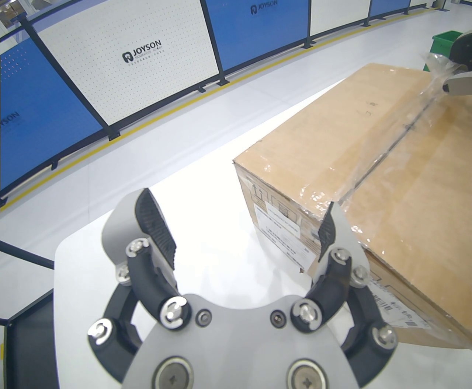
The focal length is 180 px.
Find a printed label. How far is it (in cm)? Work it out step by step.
Position in the image: (273, 211)
Endpoints: (266, 207), (300, 233)
Size in pixels = sqrt((300 - 266)**2 + (233 - 207)**2) = 43 px
Actual size ~ 4.7 cm
Depth = focal length * actual size / size in pixels = 180 * 4.7 / 43 = 19.7 cm
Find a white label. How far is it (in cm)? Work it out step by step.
Position in the image: (294, 249)
Endpoints: (255, 211), (310, 264)
Size in pixels = sqrt((310 - 255)**2 + (264 - 211)**2) = 76 px
Actual size ~ 9.9 cm
Depth = focal length * actual size / size in pixels = 180 * 9.9 / 76 = 23.4 cm
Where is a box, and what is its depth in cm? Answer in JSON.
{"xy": [410, 203], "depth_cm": 13.4}
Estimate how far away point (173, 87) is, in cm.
203.4
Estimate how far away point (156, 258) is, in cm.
8.6
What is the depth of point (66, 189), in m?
1.594
